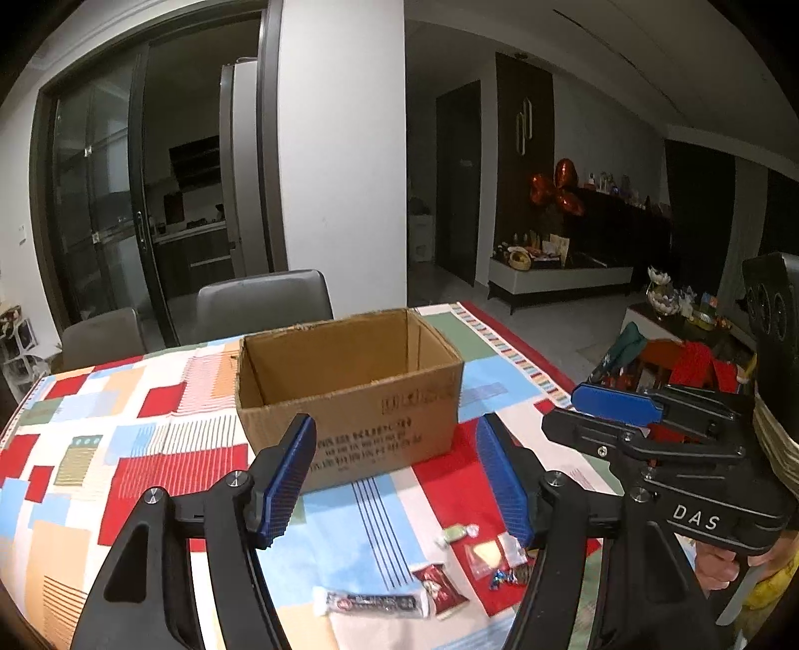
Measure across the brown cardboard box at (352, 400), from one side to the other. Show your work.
True span ≈ 19.8 cm
Edges: (337, 321), (368, 476)
Apparent span = √((368 − 337)² + (476 − 321)²) = 158 px
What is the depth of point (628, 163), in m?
2.443
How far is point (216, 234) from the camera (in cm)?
275.9
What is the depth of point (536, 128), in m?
2.000
